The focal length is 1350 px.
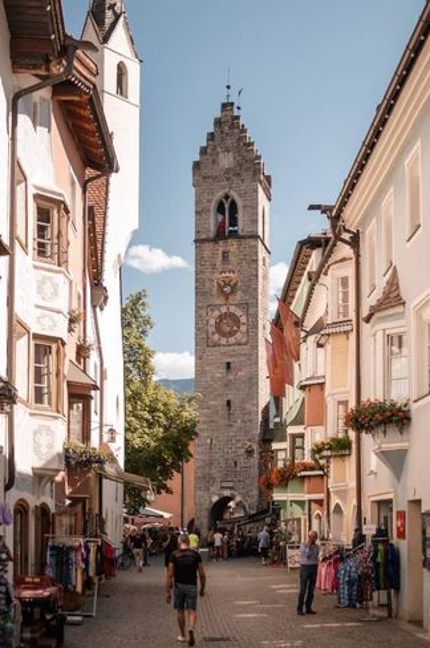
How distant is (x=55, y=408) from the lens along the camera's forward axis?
25.2 meters

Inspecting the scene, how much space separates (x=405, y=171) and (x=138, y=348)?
49343mm

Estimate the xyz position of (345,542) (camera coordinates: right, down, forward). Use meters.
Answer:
(3.80, 6.34, 39.23)

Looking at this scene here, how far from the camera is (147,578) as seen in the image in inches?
1732

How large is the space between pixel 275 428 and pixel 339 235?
44914 millimetres

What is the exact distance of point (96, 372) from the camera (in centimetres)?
4160

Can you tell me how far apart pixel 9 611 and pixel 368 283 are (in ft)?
48.4

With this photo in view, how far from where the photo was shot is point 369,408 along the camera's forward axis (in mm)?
24728

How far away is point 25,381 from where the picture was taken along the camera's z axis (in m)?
24.0

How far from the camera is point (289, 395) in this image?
67.7m

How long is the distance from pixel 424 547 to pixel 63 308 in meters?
8.22

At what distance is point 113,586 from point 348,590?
1179 cm

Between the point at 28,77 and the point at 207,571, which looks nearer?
the point at 28,77

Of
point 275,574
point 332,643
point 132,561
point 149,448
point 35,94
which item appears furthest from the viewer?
point 149,448

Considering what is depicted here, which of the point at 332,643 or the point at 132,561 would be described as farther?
the point at 132,561

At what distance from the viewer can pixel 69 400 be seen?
3066 centimetres

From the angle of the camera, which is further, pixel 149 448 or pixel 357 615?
pixel 149 448

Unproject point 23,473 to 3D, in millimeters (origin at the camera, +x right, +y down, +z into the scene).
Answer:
(-3273, 2548, 23035)

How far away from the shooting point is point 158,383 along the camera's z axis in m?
71.8

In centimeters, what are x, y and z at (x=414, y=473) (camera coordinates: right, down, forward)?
(344, 257, 2321)

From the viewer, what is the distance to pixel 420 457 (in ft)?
74.4

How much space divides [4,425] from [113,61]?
1139 inches

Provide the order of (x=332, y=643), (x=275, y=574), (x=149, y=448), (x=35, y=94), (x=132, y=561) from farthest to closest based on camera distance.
1. (x=149, y=448)
2. (x=132, y=561)
3. (x=275, y=574)
4. (x=35, y=94)
5. (x=332, y=643)
